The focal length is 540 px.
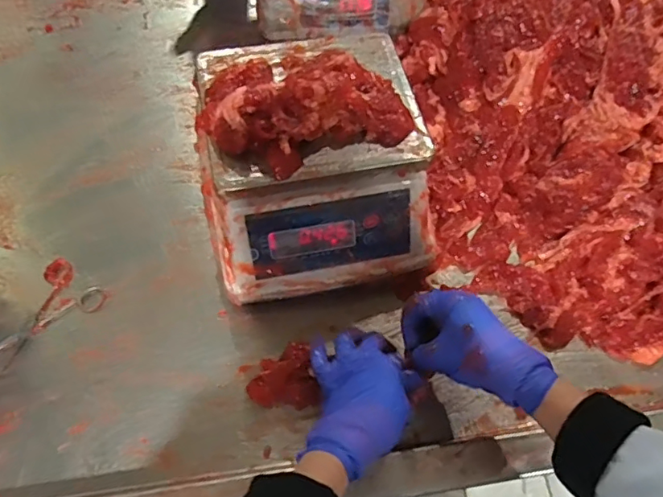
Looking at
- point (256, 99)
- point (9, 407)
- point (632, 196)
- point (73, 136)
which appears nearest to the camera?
point (256, 99)

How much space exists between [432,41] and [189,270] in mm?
437

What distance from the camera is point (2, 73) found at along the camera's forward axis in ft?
2.32

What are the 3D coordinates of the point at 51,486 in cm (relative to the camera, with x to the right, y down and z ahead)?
(-26.1, 22.1, 49.9)

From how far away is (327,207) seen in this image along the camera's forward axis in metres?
0.52

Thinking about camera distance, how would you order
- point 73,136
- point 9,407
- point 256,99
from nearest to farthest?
point 256,99
point 9,407
point 73,136

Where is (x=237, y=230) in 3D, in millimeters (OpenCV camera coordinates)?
(-89, -17, 512)

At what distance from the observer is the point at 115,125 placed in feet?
2.27

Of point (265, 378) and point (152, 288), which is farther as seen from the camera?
point (152, 288)

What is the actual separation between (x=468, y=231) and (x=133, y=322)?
0.39 meters

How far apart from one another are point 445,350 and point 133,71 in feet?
1.84

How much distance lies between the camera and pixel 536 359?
17.26 inches

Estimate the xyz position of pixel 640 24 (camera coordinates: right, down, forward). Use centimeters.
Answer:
(39.0, -28.3, 67.9)

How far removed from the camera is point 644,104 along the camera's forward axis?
0.64 m

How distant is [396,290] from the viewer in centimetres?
60.0

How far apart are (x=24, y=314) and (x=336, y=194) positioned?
35.7cm

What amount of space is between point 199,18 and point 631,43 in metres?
0.57

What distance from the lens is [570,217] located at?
2.038 feet

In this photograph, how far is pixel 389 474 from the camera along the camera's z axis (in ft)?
1.61

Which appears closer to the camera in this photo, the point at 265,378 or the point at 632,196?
the point at 265,378

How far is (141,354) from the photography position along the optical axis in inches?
22.06

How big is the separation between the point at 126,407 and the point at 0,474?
12.5 cm

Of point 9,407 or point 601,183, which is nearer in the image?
point 9,407
